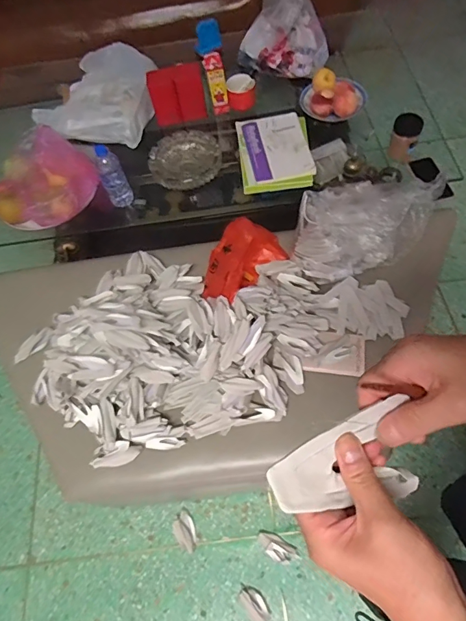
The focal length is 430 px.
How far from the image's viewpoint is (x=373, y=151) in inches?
85.40

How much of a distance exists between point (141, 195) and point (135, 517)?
1.228 metres

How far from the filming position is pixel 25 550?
1.253 meters

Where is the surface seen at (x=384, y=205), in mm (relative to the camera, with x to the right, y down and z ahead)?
(355, -247, 1011)

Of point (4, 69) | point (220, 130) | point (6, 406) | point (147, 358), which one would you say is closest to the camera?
point (147, 358)

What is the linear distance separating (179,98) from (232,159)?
429 mm

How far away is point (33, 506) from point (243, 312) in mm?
930

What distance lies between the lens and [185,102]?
58.79 inches

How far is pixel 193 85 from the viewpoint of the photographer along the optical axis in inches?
57.23

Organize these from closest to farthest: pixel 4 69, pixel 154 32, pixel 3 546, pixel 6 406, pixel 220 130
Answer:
pixel 3 546
pixel 6 406
pixel 220 130
pixel 154 32
pixel 4 69

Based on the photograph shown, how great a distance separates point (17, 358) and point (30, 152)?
66.0 centimetres

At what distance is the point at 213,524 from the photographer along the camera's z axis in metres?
1.239

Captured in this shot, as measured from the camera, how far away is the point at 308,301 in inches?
42.62

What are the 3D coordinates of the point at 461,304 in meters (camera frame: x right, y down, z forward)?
(0.843, -0.023, 1.590)

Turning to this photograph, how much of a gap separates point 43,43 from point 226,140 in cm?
131.7

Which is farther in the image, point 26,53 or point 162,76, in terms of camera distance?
point 26,53

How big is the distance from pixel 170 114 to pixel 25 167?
1.728 ft

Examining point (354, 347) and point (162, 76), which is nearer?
point (354, 347)

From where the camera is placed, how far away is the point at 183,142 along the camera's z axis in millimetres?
1371

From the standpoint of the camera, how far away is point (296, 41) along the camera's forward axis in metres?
1.583

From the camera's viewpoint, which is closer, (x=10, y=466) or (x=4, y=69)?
(x=10, y=466)

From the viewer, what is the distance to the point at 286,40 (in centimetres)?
157.3

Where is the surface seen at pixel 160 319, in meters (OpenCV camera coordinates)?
(-0.168, 0.020, 1.004)
